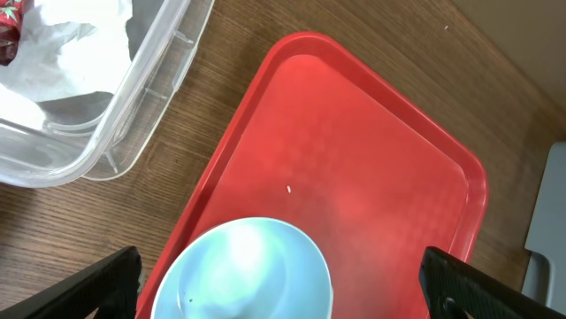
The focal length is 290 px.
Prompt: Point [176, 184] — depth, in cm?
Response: 21.4

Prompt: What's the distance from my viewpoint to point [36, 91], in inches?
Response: 6.5

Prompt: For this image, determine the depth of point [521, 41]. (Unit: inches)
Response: 13.9

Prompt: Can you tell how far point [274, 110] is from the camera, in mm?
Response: 242

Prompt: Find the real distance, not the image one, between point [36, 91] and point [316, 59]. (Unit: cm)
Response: 20.2

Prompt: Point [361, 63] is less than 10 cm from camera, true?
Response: no

